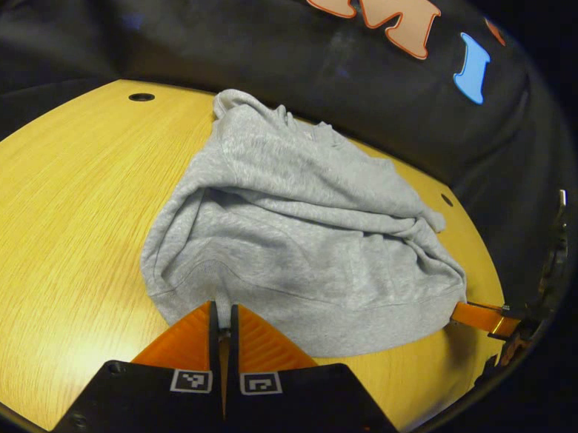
Estimate how far from the lens the wooden table near (35, 236) is.
(1) 33.8cm
(2) 60.4cm
(3) 10.6cm
(4) 19.0cm

(3)

Give me the depth of pixel (118, 310).
(1) 11.4cm
(2) 24.7cm

(1)

Pixel (428, 256) is how far from the camera?
(1) 29.8cm
(2) 61.3cm

(1)

Pixel (130, 49) vs pixel (247, 231), which is nearer the lens?
(1) pixel (247, 231)
(2) pixel (130, 49)

(1)

Calculate the distance from pixel (163, 269) to the wooden table near (35, 236).
(1) 12.0cm
(2) 18.5cm

(1)

